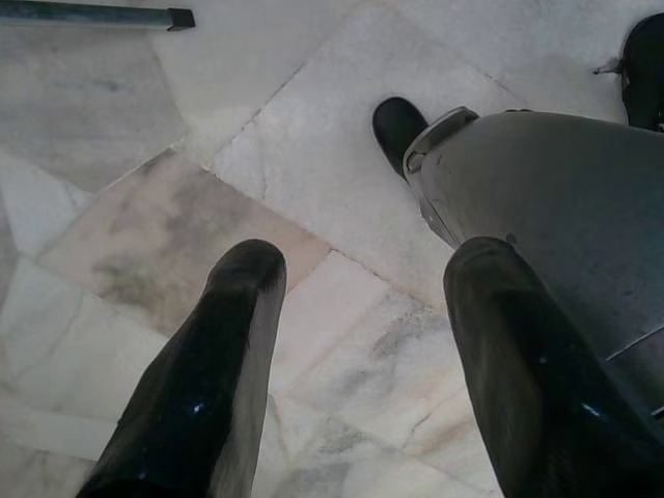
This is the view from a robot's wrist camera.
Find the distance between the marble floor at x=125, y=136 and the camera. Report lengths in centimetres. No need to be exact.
It's roughly 58cm from the lens.
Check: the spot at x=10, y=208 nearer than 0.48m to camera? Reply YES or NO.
NO.
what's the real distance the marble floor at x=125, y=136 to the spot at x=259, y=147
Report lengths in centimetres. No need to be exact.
Approximately 19cm.
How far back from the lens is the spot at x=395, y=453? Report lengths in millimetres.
743mm or so.
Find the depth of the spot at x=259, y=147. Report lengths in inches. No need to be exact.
23in or so.
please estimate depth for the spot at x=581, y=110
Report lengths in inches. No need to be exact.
Close to 21in.
